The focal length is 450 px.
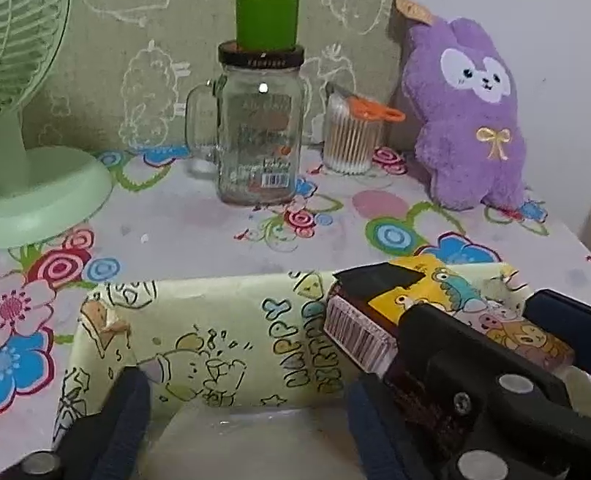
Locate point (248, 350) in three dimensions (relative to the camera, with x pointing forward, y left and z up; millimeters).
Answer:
(188, 20, -48)

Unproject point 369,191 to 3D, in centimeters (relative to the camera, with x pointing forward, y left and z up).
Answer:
(45.0, -7.5, 4.9)

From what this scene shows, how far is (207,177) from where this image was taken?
0.45 m

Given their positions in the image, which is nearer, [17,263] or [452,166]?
[17,263]

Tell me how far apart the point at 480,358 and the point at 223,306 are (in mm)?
109

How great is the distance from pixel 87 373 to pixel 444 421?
4.45 inches

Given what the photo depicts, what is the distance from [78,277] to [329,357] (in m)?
0.21

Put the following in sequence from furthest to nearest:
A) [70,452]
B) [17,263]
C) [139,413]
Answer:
1. [17,263]
2. [139,413]
3. [70,452]

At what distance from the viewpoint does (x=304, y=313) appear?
18.5 centimetres

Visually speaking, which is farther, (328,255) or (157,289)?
(328,255)

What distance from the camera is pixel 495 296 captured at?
0.20 meters

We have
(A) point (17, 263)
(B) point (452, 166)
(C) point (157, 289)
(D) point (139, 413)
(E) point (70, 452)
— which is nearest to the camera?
(E) point (70, 452)

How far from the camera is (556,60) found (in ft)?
1.72

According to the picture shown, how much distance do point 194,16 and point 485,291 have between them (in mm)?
396

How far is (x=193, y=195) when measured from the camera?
419 millimetres

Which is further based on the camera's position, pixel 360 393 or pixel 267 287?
pixel 267 287

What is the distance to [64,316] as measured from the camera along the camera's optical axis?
0.28 metres

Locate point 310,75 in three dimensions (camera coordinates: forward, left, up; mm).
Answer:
(492, -20, 188)

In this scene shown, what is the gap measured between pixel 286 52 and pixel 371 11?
0.602ft

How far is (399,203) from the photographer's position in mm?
437

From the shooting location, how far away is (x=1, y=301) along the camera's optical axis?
279mm

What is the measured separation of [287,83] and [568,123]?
49.3 cm

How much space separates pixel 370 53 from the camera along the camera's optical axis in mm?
488
